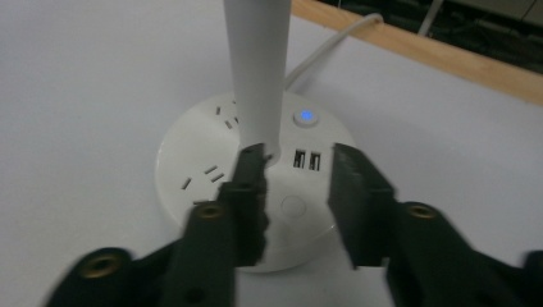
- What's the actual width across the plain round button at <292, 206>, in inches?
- 0.4 in
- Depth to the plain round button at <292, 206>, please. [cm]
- 13.8 cm
